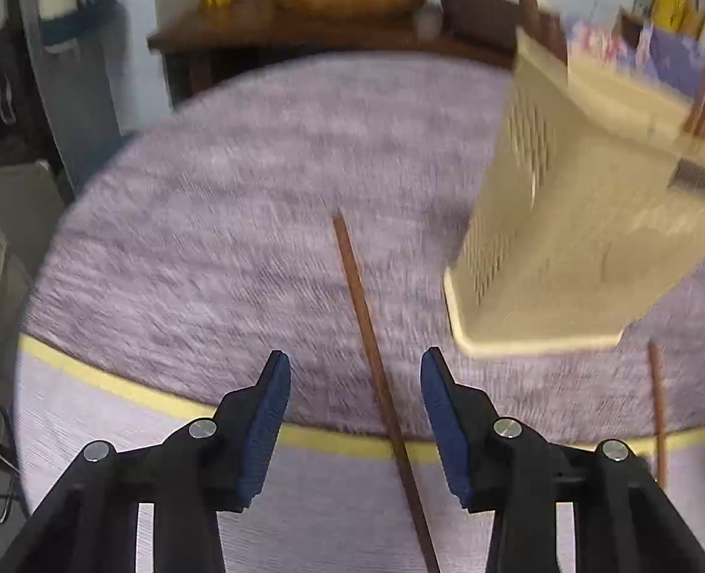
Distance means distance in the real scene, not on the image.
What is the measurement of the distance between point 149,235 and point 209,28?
22.91 inches

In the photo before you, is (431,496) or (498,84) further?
(498,84)

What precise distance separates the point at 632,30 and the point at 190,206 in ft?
4.440

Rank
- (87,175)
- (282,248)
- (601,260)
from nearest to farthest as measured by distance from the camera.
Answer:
1. (601,260)
2. (282,248)
3. (87,175)

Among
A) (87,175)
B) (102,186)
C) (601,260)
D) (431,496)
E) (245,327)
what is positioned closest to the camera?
(601,260)

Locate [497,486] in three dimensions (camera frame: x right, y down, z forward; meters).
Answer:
(0.028, 0.040, 0.062)

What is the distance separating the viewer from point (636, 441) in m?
0.172

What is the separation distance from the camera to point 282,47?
59.2 cm

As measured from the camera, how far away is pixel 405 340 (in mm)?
209

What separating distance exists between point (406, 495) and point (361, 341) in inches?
3.44

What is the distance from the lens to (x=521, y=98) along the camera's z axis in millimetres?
123

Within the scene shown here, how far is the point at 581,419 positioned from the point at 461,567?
11.1 centimetres

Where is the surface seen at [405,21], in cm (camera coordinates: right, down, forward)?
(11.0, -54.8, 62.7)

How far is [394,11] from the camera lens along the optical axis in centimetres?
60.2

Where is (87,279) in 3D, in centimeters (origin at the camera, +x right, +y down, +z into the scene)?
(-18.1, -0.2, 20.9)

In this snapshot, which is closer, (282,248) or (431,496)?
(431,496)

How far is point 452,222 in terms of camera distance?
0.879 ft

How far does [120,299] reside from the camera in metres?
0.204

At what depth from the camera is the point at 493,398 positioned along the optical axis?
7.50 inches

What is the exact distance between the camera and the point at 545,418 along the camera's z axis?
0.602 feet

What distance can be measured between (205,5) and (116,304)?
3.002 ft

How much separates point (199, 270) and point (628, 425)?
294mm

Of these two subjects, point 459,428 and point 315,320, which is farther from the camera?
point 315,320
